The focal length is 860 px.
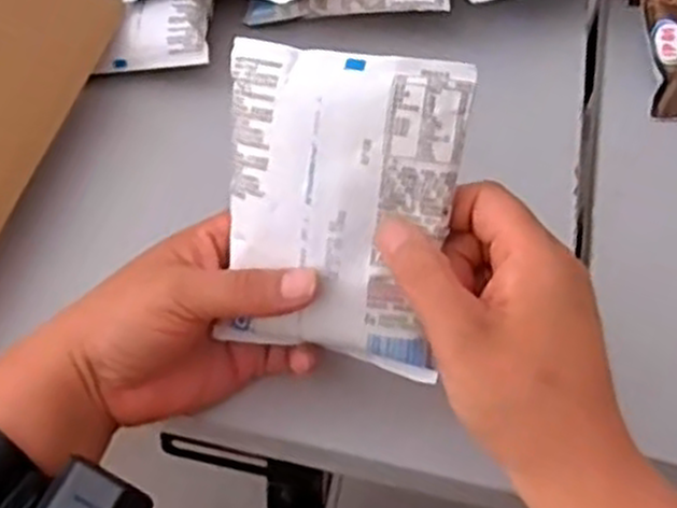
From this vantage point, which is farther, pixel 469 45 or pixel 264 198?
pixel 469 45

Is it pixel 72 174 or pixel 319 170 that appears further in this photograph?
pixel 72 174

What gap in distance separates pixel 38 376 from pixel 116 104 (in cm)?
19.9

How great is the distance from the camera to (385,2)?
0.530 metres

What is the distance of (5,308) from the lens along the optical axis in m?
0.439

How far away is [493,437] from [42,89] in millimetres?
298

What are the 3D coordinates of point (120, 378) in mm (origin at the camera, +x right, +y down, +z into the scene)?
(-88, 50, 353)

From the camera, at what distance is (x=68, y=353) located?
348 mm

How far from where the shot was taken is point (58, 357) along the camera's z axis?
34.9 cm

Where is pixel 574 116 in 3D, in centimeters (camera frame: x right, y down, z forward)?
(14.1, -8.3, 51.3)

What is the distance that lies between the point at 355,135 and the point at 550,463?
0.139 m

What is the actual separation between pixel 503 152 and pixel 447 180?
172mm

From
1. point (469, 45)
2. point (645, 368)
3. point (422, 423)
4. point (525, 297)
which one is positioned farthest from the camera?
point (469, 45)

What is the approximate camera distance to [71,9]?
18.76 inches

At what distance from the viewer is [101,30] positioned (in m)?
0.487

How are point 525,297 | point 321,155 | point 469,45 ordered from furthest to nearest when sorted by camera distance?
point 469,45 > point 321,155 > point 525,297

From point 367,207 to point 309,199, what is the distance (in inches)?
0.93

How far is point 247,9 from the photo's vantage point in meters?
0.550

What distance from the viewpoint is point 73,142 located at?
18.89 inches

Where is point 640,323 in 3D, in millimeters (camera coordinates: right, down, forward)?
(161, 36, 462)

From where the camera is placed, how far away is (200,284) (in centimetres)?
35.0

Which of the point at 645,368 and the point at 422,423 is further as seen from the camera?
the point at 645,368

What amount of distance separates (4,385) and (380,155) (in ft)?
0.573
